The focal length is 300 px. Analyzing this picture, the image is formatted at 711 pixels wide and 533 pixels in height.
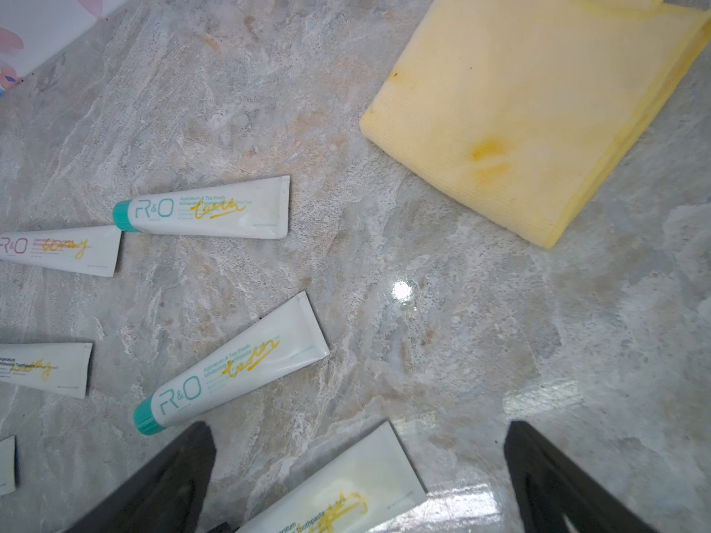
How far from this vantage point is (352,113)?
0.820ft

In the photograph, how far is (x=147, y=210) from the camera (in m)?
0.265

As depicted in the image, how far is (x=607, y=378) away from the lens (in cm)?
17.5

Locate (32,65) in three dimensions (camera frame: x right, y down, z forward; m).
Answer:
(-0.417, -0.243, 0.402)

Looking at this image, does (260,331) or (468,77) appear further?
(260,331)

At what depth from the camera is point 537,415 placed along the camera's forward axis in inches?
7.24

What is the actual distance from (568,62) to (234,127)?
10.57 inches

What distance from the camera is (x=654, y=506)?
0.161 m

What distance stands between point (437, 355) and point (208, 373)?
6.80 inches

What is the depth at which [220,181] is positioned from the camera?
283 millimetres

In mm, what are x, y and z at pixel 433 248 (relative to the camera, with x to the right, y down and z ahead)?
(57, -12, 216)

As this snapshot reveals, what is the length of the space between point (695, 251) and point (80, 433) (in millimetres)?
508

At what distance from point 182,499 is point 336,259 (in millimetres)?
173

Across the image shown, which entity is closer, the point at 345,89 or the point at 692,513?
the point at 692,513

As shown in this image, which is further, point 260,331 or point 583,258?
point 260,331

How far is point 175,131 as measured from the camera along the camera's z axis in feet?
1.011

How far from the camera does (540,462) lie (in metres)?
0.074
